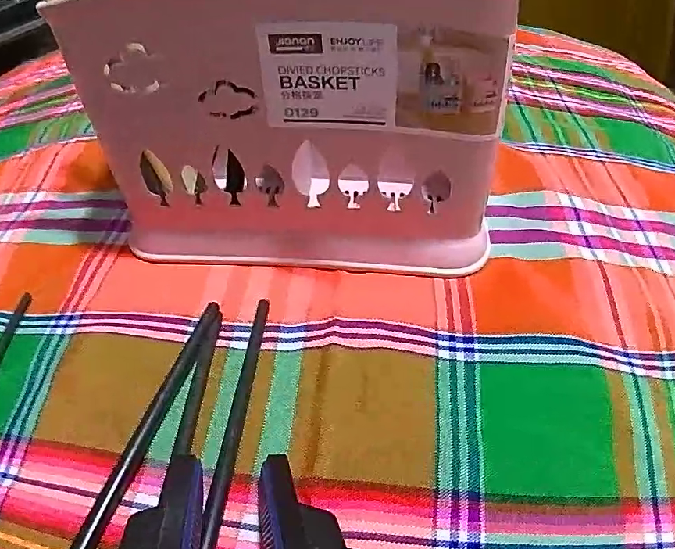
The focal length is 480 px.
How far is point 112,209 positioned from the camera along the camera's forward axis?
21.0 cm

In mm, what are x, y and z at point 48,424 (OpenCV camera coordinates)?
(-92, 47, 129)

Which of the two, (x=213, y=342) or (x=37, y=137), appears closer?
(x=213, y=342)

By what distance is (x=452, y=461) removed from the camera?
0.123 m

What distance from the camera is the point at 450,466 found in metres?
0.122

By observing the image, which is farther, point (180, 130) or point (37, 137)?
point (37, 137)

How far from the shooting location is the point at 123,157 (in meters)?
0.158

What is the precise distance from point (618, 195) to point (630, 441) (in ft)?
0.438

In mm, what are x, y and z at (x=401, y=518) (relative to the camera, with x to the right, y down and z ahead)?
(19, 61, 111)

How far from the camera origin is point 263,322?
0.159 metres

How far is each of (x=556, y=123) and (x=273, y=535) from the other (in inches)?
10.55

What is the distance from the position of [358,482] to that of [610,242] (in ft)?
0.493

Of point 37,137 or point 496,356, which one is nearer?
point 496,356

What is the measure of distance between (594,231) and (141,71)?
7.33 inches

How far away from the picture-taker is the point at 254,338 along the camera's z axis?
154 millimetres

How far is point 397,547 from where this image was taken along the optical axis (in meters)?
0.106

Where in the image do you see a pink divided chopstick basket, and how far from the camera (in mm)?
(309, 123), 144 mm

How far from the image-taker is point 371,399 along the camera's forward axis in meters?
0.137
